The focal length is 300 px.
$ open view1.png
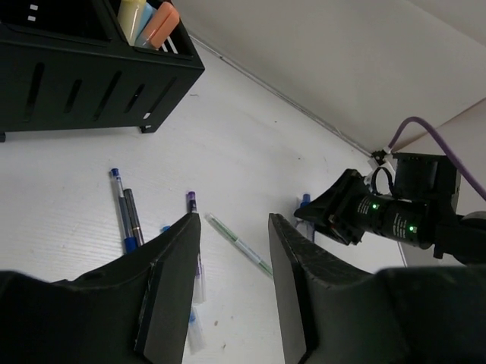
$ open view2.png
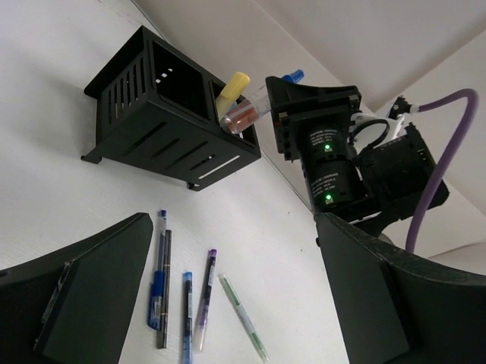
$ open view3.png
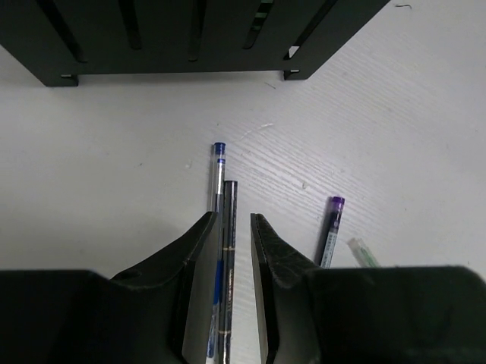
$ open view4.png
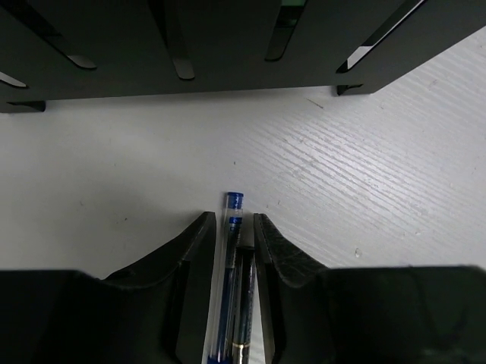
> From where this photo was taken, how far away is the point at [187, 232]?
112 mm
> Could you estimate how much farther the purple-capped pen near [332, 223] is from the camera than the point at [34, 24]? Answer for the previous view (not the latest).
100 mm
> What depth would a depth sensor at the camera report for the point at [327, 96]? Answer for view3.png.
242 mm
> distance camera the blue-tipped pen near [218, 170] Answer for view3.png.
215 mm
